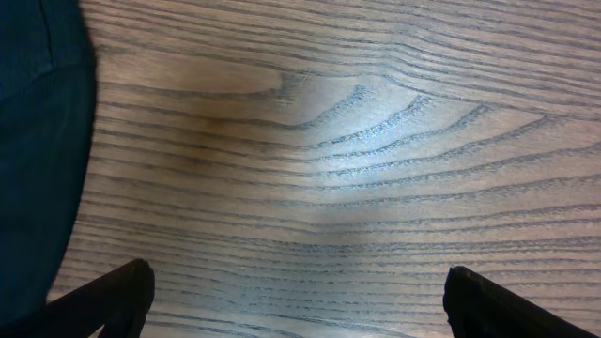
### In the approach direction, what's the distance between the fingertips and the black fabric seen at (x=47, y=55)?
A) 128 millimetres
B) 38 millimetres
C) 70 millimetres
C)

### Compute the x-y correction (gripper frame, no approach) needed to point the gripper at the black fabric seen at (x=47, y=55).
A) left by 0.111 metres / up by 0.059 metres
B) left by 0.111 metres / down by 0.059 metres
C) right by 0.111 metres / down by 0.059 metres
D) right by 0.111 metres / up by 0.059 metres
A)

